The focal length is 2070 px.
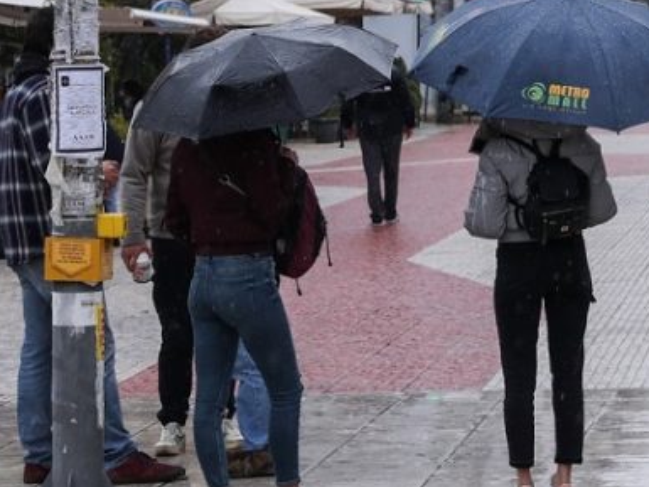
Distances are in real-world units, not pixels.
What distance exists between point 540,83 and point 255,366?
6.47 feet

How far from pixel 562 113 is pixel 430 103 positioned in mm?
37797

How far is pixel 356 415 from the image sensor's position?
10253mm

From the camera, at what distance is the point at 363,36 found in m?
7.86

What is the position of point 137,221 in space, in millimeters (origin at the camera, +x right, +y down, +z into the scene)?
(-801, -94, 8869)

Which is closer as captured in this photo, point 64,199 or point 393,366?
point 64,199

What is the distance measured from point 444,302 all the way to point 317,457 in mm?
5274

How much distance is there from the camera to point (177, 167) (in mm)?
7659

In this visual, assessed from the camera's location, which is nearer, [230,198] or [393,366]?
[230,198]

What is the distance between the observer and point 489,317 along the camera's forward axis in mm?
13501

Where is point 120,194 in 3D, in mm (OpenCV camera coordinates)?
(-885, -212, 8984)

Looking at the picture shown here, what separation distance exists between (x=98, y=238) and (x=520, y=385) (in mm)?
1708

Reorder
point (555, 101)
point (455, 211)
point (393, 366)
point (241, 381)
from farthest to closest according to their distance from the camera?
point (455, 211) > point (393, 366) > point (241, 381) > point (555, 101)

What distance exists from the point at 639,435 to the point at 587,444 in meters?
0.29

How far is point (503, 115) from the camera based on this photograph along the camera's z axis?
23.9ft

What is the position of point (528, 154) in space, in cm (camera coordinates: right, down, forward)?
(75, -33, 763)

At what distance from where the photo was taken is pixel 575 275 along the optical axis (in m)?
7.71

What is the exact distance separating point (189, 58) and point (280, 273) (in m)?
0.88

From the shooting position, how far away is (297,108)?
7.26 meters

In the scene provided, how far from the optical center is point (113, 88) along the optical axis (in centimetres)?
3053

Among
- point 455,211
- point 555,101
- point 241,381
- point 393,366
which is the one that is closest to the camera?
point 555,101

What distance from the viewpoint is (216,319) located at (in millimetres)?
7676

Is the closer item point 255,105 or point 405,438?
point 255,105
